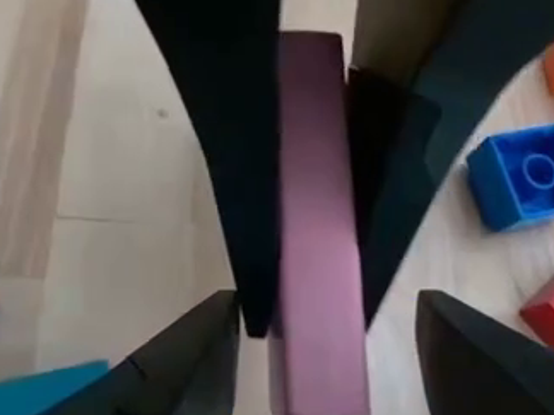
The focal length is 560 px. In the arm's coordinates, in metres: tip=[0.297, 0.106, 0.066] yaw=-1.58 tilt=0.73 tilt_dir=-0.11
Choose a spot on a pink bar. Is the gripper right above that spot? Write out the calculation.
Pink bar: at (318, 330)
Spot straight below the gripper: (286, 355)
Error right in the image ≈ -0.004 m
Error up in the image ≈ -0.006 m, ignoring height (the point only appears above the landing spot because of the viewpoint)
Image right, in the arm's axes = (cos(yaw), sin(yaw)) = (cos(-1.58), sin(-1.58)) = (-0.009, -1.000)
Image up, in the arm's axes = (-sin(yaw), cos(yaw)) = (1.000, -0.009)
Move = error right × image right + error up × image up = -0.004 × (-0.009, -1.000) + (-0.006) × (1.000, -0.009) = (-0.006, 0.004) m
New position = tip + move = (0.297, 0.106) + (-0.006, 0.004) = (0.291, 0.110) m
Distance to move = √((-0.006)² + 0.004²) = 0.007 m
Lined up (within 0.02 m)? 0.007 < 0.02, so yes
